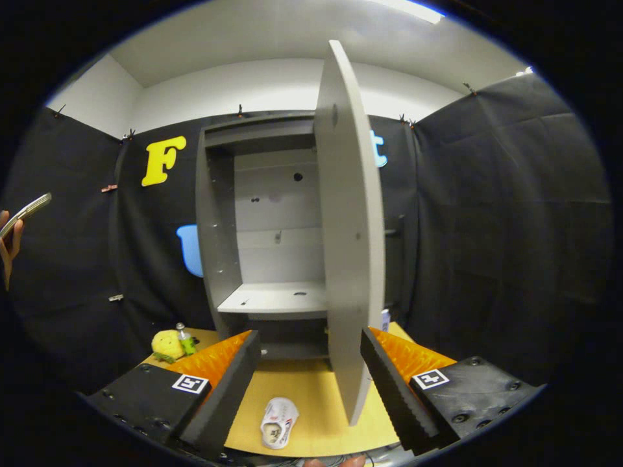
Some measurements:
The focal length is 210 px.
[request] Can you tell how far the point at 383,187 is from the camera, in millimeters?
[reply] Approx. 1063 mm
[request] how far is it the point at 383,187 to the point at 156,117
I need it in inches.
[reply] Approx. 55.5 in
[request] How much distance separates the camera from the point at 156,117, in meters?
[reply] Approx. 0.806 m
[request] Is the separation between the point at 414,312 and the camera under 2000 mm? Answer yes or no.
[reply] Yes
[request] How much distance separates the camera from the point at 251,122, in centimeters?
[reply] Approx. 52.2 cm
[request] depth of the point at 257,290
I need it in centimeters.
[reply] Approx. 70.9 cm
